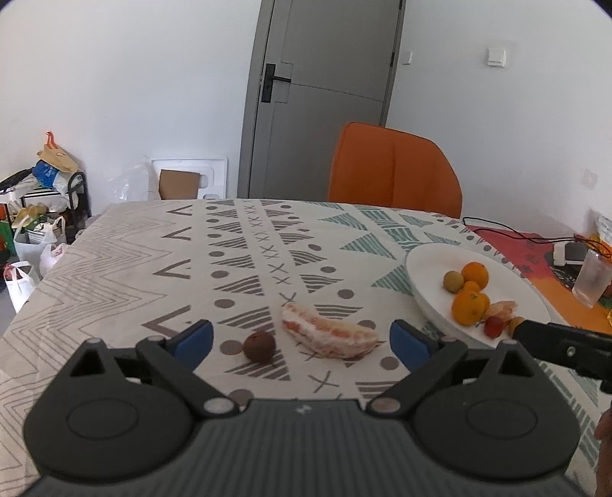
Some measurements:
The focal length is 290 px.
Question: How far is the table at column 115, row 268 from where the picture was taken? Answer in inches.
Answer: Around 10.6 inches

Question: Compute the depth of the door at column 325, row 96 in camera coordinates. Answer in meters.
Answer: Around 1.498 meters

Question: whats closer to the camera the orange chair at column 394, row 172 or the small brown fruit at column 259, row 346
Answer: The small brown fruit

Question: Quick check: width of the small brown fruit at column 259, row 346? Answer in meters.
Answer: Around 0.024 meters

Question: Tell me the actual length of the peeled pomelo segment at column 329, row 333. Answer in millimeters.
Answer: Around 81 millimeters

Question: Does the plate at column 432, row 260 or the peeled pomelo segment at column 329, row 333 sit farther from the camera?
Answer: The plate

